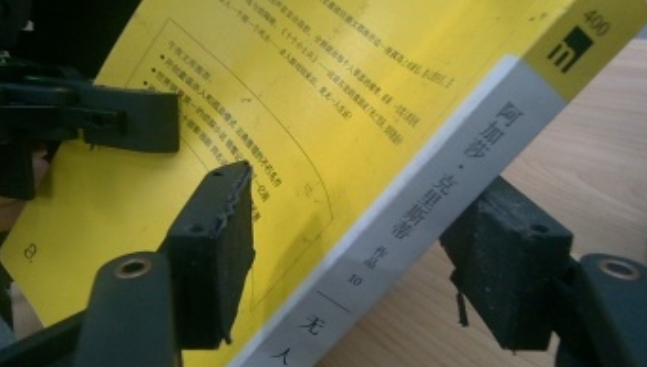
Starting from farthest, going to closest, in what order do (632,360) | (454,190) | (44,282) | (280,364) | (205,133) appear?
(44,282) > (205,133) > (280,364) > (454,190) > (632,360)

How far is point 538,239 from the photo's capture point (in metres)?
0.067

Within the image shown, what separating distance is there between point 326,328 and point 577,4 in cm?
7.3

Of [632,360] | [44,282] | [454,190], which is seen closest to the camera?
[632,360]

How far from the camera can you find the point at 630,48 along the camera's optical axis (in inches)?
16.44

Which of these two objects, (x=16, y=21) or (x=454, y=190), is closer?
(x=454, y=190)

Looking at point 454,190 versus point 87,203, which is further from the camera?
point 87,203

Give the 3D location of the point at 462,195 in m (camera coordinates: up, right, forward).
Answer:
(-0.002, 0.024, 0.073)

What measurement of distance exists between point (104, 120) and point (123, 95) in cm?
1.2

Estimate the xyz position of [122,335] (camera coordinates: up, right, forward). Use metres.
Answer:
(-0.019, -0.025, 0.051)

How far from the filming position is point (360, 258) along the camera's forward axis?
0.078 m

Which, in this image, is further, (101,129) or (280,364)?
(101,129)

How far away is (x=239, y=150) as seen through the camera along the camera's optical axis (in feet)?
0.474

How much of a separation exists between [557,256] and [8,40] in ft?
0.776

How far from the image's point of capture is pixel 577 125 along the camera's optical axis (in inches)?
12.65

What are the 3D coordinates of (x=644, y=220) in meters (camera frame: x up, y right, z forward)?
(-0.020, 0.176, 0.230)

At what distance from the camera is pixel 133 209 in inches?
6.21

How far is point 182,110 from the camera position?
0.154 metres

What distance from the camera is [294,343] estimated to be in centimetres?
9.2

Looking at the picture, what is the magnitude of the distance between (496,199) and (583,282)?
0.064ft

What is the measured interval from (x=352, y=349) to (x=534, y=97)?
167 mm

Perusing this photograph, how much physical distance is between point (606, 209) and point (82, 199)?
10.81 inches

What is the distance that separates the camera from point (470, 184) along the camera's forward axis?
0.072 meters
